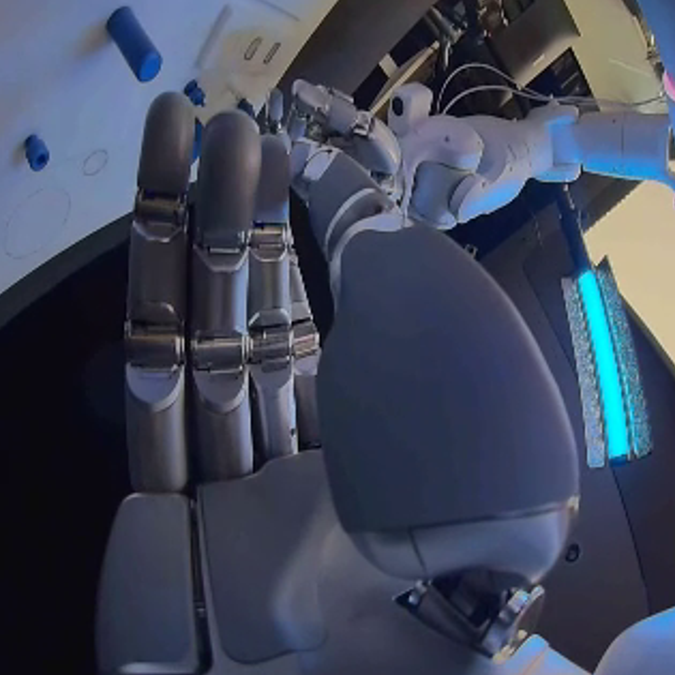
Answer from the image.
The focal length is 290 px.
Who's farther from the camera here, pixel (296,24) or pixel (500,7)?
That's pixel (500,7).
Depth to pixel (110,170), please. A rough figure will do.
8in, roughly.
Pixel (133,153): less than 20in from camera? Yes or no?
yes
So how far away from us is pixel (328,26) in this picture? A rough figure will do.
11in.
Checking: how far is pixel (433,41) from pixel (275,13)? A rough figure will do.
Around 63in, point to point.
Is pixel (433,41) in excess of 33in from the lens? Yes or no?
yes
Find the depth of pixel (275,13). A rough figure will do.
I'd say 8in.
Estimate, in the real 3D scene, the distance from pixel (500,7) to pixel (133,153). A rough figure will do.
It comes to 62in.
